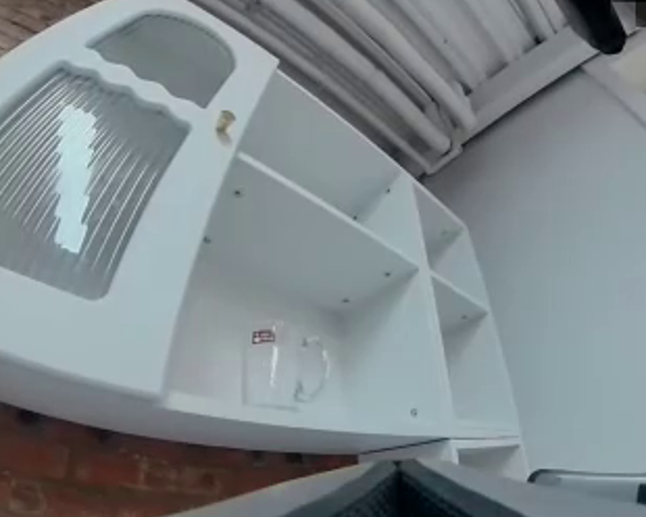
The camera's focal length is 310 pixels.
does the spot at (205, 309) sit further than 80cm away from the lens No
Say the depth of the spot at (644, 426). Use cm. 48.9cm
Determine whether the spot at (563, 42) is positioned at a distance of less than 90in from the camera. Yes
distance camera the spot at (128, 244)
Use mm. 272mm
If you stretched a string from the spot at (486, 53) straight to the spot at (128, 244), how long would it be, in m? 1.850m
